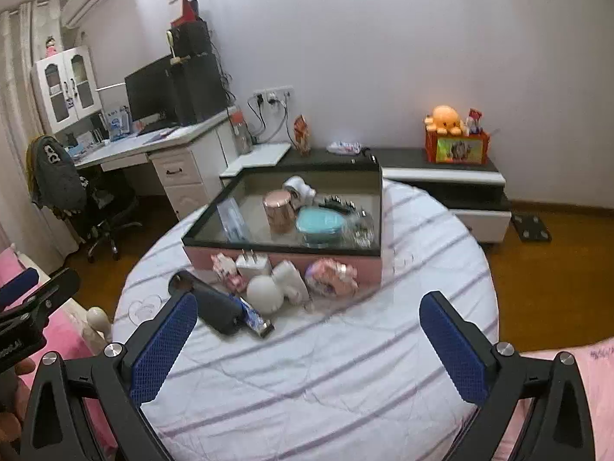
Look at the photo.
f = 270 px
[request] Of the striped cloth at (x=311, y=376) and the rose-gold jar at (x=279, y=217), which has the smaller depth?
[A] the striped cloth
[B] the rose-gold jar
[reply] A
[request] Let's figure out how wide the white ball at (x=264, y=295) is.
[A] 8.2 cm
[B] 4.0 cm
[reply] B
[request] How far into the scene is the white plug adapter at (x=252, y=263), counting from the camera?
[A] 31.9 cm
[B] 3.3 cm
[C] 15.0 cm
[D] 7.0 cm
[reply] A
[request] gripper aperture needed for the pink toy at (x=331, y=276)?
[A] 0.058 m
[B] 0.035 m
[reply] A
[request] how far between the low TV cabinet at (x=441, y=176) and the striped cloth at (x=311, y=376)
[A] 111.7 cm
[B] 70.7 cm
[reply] A
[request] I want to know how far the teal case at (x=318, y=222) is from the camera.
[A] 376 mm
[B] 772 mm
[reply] A
